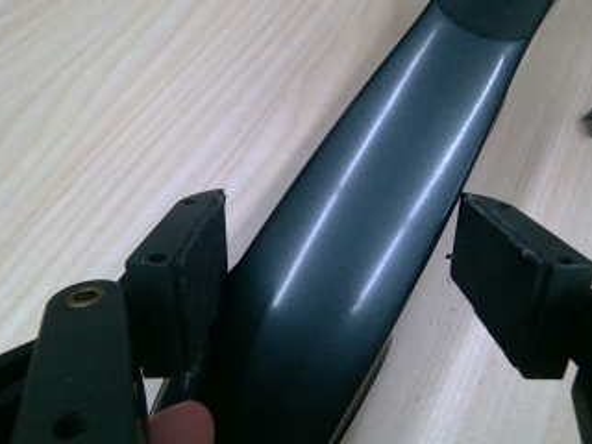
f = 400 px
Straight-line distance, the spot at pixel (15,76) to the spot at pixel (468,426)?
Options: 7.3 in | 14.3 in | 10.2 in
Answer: 10.2 in
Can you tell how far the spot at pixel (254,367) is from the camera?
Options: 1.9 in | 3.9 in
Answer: 3.9 in
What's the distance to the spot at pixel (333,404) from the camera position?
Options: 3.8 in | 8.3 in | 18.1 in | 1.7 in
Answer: 3.8 in
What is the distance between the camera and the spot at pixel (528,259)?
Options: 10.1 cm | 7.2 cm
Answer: 7.2 cm
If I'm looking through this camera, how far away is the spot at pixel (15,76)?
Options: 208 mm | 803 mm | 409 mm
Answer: 208 mm
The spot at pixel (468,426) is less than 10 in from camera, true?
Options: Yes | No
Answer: Yes
